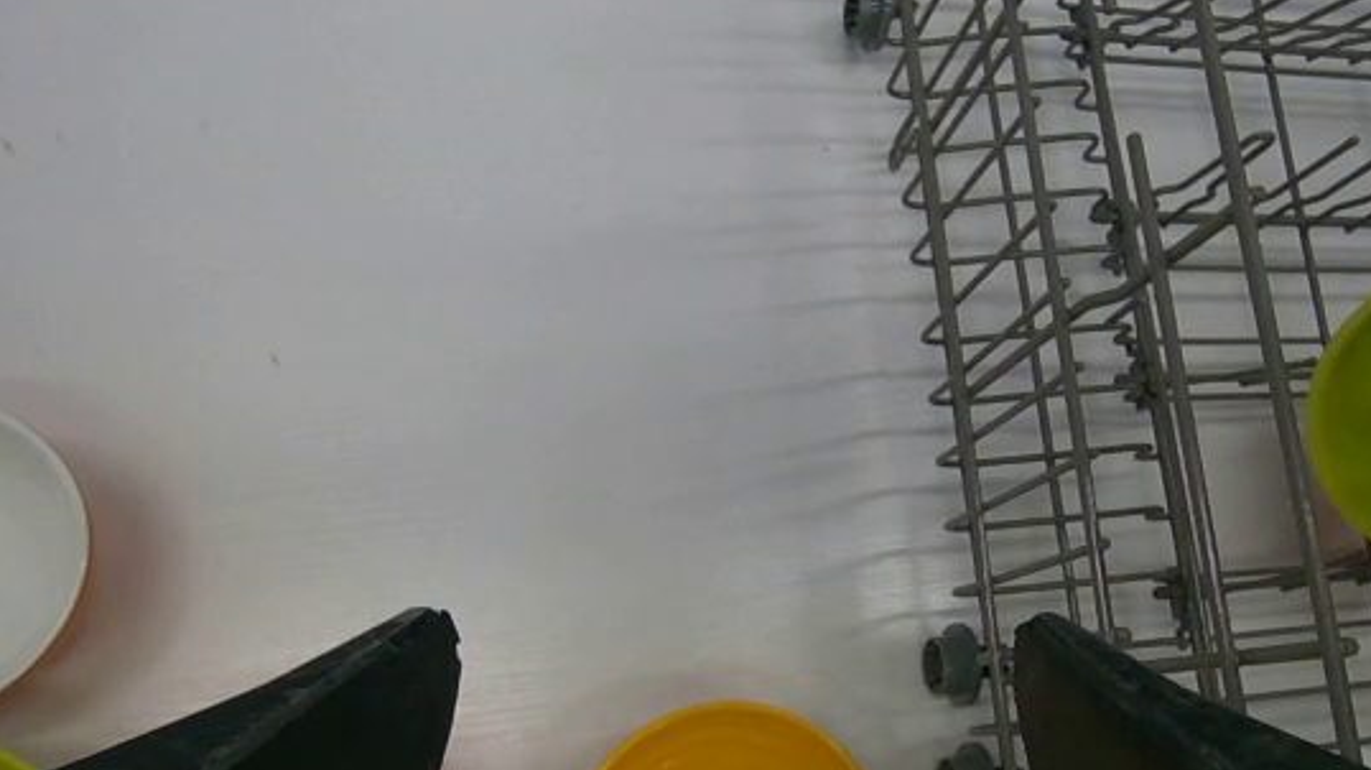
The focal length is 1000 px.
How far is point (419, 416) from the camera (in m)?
0.432
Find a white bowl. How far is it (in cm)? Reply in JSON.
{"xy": [19, 506], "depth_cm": 37.0}
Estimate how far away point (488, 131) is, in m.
0.469
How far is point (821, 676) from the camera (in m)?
0.443
